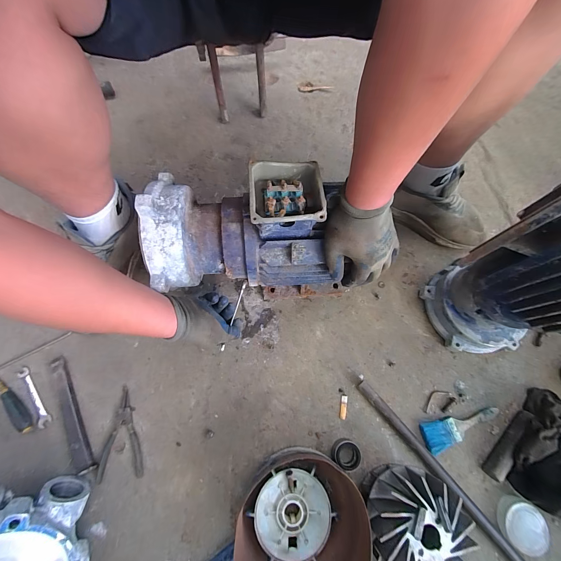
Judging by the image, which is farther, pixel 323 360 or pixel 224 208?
pixel 323 360

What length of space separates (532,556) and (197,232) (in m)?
0.756

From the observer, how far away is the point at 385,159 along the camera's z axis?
0.278 m

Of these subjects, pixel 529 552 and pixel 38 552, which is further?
pixel 529 552

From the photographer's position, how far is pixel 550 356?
53.3 centimetres

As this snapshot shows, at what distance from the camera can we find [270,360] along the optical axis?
1.717ft

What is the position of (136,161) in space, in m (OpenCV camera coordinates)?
(-0.351, -0.290, 0.651)

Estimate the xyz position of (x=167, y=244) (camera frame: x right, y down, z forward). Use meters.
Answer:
(-0.170, -0.055, 0.402)

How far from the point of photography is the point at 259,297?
1.847 ft

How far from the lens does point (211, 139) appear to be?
69.8 cm

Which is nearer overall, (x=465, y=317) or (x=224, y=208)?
(x=224, y=208)

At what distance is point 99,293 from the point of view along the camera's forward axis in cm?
29.3

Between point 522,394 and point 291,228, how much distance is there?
1.794ft

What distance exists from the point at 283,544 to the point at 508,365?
0.520 metres

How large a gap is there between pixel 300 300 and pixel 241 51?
0.715 m

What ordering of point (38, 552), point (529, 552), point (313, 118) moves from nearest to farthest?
point (38, 552), point (529, 552), point (313, 118)

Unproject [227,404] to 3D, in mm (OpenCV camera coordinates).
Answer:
(-99, 231, 498)

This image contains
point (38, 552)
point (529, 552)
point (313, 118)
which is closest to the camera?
point (38, 552)

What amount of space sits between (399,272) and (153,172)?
0.630 metres

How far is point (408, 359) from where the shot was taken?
529 millimetres

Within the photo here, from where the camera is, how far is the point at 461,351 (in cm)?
52.7

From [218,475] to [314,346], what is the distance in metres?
0.279

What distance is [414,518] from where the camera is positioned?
1.189ft
